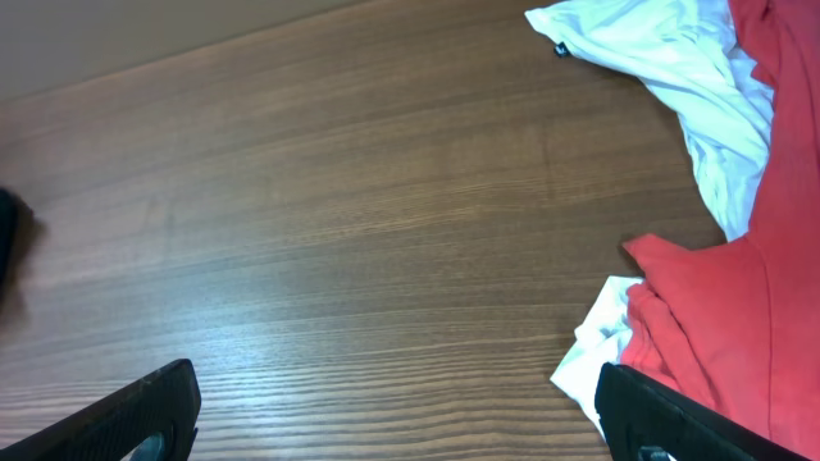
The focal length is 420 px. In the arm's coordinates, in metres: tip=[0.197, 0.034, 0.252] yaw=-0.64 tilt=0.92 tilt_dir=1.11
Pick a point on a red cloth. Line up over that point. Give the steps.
Red cloth: at (724, 305)
Spot straight below the gripper: (480, 423)
Gap right in the image ~ 0.188 m
Gap up in the image ~ 0.080 m
Image right, in the arm's axes = (cos(yaw), sin(yaw)) = (cos(-0.64), sin(-0.64)) = (0.802, -0.597)
Image up, in the arm's axes = (-sin(yaw), cos(yaw)) = (0.597, 0.802)
Move = gap right * image right + gap up * image up = 0.188 * (0.802, -0.597) + 0.080 * (0.597, 0.802) = (0.199, -0.048) m
Goal = tip + move = (0.197, 0.034) + (0.199, -0.048) = (0.396, -0.014) m
Length of the move = sqrt(0.199**2 + (-0.048)**2) = 0.205 m
Lined up before moving (within 0.02 m)? 0.205 >= 0.02, so no
